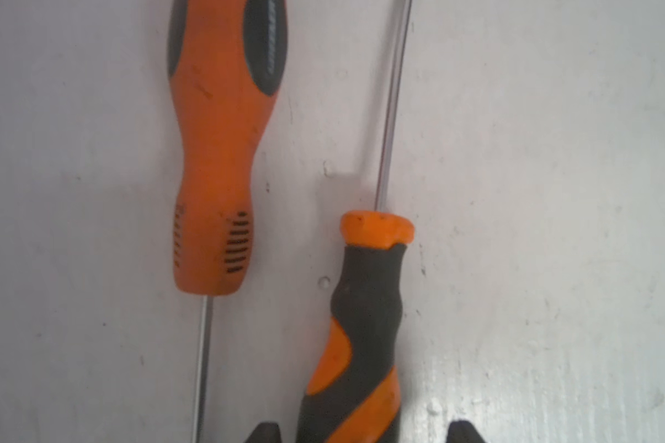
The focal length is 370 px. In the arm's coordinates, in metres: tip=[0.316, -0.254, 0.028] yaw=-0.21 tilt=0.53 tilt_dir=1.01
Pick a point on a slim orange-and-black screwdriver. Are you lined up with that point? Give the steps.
Slim orange-and-black screwdriver: pixel (357, 370)
Going straight down, the gripper lands at: (338, 423)
Offset right in the image ≈ 0.004 m
Offset up in the image ≈ 0.013 m
Image right, in the arm's axes = (cos(yaw), sin(yaw)) = (cos(-0.21), sin(-0.21)) = (0.978, -0.208)
Image up, in the arm's axes = (-sin(yaw), cos(yaw)) = (0.208, 0.978)
Move = offset right × image right + offset up × image up = 0.004 × (0.978, -0.208) + 0.013 × (0.208, 0.978) = (0.007, 0.012) m
Target = tip + move = (0.316, -0.254) + (0.007, 0.012) = (0.323, -0.242) m
Length of the move = √(0.007² + 0.012²) = 0.014 m
Lined up (within 0.02 m)? 0.014 < 0.02, so yes
